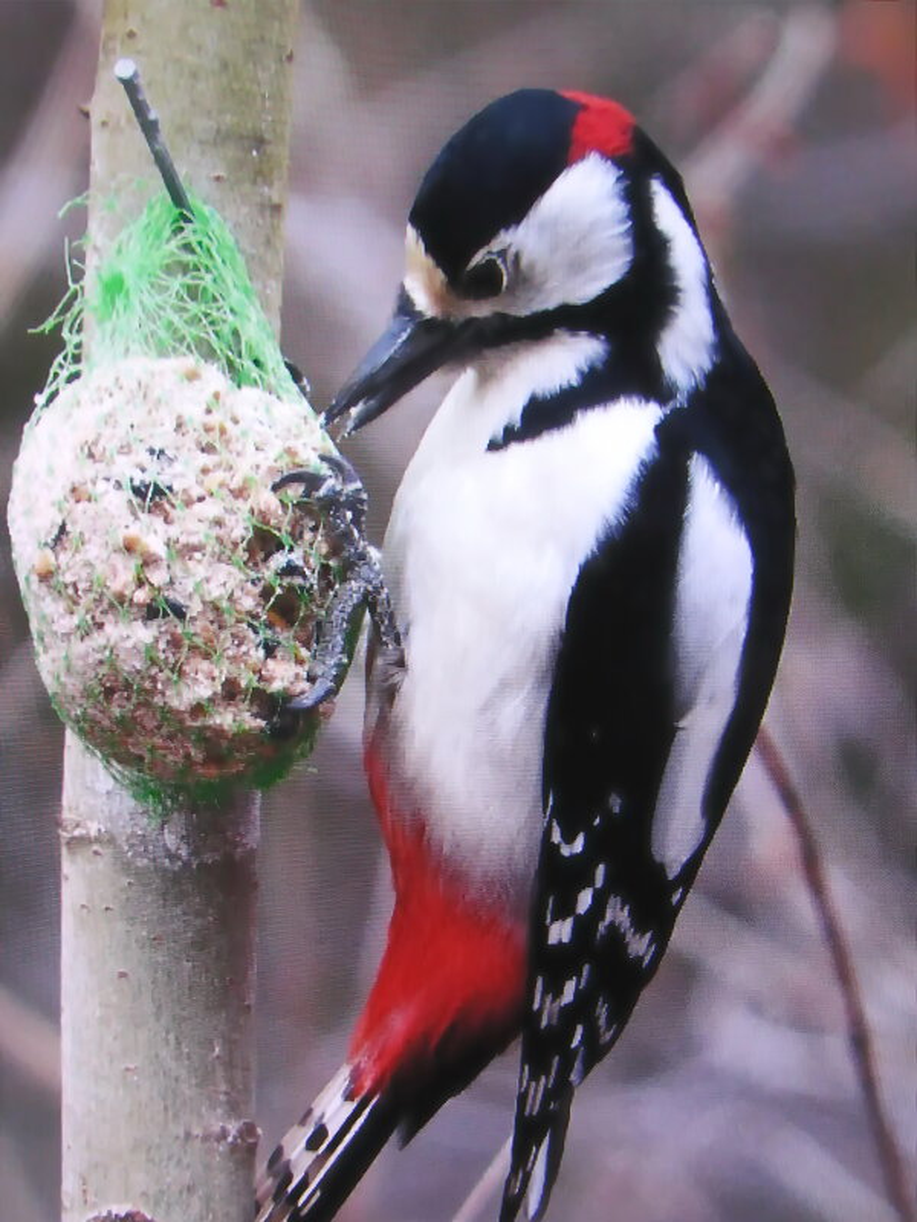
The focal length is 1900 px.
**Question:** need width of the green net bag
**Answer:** 5.0 cm.

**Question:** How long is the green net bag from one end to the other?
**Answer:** 9.8 cm.

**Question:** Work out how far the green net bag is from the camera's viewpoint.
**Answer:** 30.3 cm.

